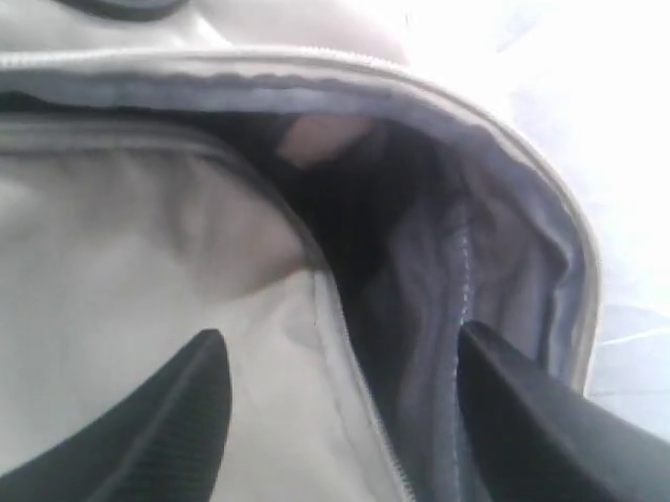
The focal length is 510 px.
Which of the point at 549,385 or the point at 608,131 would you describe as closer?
the point at 549,385

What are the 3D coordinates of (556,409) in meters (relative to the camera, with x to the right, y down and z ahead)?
(0.034, 0.028, 0.081)

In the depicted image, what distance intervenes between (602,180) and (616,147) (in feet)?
0.11

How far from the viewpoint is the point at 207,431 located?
10.4cm

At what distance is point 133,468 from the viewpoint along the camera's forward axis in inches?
2.77

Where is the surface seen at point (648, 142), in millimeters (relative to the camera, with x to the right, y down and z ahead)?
(300, -83, 499)

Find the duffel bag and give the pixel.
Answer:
(137, 263)

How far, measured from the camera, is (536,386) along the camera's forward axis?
8.8 centimetres

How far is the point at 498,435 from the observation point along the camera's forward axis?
0.10 meters

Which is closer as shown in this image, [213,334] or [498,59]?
[213,334]

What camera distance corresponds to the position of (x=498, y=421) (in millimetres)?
96

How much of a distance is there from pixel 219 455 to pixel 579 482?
0.07 m

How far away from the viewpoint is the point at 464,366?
115 millimetres

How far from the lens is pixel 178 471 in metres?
0.09

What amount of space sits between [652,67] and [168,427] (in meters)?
0.56

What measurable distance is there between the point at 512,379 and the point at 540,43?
615 millimetres

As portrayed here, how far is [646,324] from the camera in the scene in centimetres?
50.2
